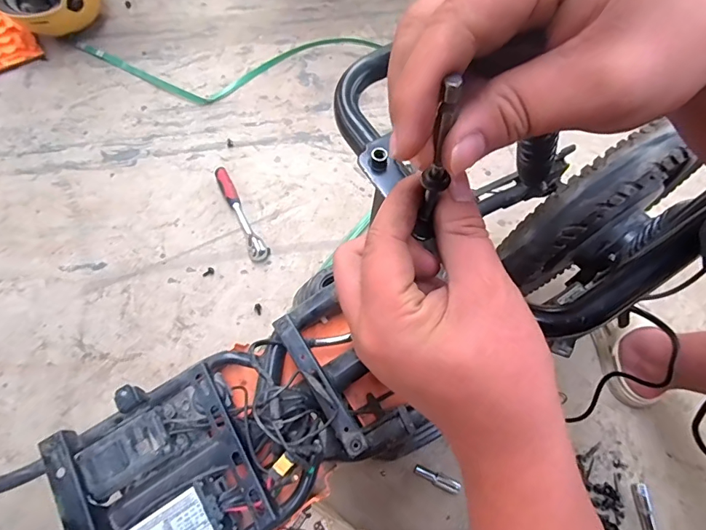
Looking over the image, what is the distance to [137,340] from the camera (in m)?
0.820

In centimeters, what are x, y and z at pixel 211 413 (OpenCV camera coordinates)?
(-17.1, 17.9, 51.9)

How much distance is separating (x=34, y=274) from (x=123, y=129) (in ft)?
1.267

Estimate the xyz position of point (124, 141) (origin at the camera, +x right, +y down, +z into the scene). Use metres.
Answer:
(-0.535, -0.289, 1.009)

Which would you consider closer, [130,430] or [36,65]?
[130,430]

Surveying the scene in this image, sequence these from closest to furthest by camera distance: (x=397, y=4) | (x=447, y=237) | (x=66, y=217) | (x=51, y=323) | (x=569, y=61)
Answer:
(x=569, y=61) → (x=447, y=237) → (x=51, y=323) → (x=66, y=217) → (x=397, y=4)

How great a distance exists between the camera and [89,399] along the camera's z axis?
77.1 centimetres

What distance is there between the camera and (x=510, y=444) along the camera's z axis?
178mm

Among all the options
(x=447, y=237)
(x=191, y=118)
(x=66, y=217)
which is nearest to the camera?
(x=447, y=237)

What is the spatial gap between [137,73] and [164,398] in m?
0.901

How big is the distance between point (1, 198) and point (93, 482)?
2.459 feet

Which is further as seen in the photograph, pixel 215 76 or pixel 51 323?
pixel 215 76

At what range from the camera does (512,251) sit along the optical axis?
0.581 metres

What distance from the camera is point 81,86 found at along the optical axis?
41.89 inches

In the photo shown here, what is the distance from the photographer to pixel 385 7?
1.252m

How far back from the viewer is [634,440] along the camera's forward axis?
0.774m

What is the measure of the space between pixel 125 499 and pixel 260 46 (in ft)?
3.560

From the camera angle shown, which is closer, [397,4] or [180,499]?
[180,499]

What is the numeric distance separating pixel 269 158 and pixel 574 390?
0.794 m

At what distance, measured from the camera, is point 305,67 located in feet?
3.743

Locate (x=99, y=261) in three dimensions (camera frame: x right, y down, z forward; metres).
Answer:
(-0.519, -0.007, 0.881)

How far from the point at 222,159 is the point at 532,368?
0.950 meters

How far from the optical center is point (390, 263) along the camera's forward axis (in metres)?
0.186
